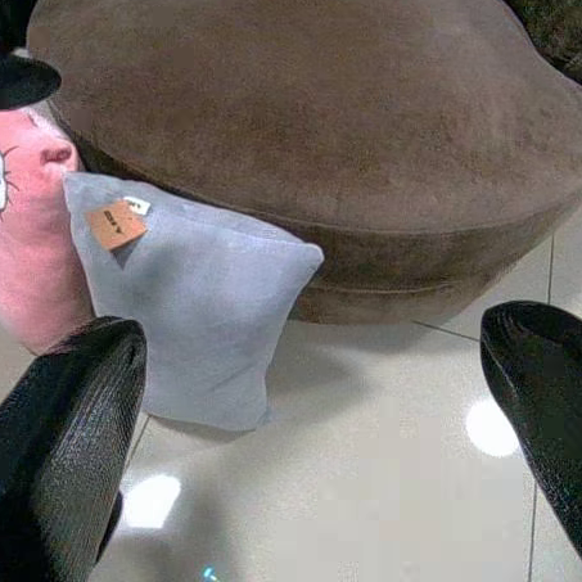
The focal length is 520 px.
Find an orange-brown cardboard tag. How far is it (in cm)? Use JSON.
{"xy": [114, 225], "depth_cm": 50.8}
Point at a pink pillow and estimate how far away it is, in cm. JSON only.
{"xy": [28, 276], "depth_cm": 70.6}
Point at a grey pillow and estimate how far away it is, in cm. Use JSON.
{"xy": [212, 280], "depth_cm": 50.7}
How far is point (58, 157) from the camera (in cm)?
61.3
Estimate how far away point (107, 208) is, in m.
0.512
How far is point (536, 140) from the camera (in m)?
0.568
